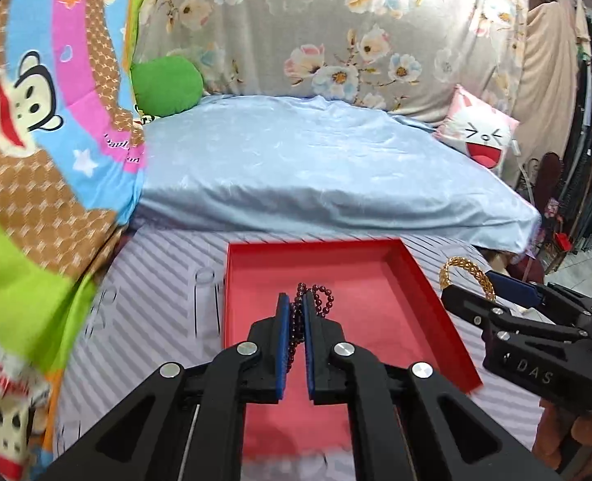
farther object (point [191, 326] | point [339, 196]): point [339, 196]
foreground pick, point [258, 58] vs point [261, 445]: point [261, 445]
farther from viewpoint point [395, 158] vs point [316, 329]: point [395, 158]
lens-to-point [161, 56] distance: 0.74 m
